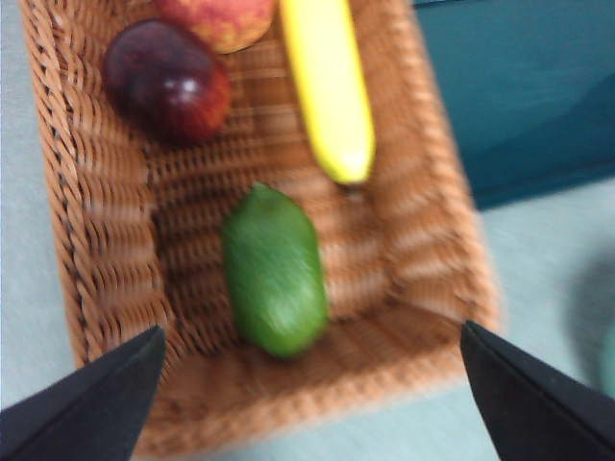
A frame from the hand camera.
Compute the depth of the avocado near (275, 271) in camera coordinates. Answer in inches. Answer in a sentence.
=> The avocado near (275, 271) has a depth from the camera of 8.2 inches.
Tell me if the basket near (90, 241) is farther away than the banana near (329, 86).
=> Nope.
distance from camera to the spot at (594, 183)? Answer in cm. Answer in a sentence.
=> Looking through the camera, the spot at (594, 183) is about 30.8 centimeters away.
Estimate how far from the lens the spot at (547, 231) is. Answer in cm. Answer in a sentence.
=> Seen from the camera, the spot at (547, 231) lies at a depth of 29.7 centimeters.
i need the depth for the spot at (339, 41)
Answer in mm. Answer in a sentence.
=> Looking through the camera, the spot at (339, 41) is about 252 millimeters away.
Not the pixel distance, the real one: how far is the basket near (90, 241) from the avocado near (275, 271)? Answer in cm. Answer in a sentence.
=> Measured point to point, the basket near (90, 241) and the avocado near (275, 271) are 8.5 centimeters apart.
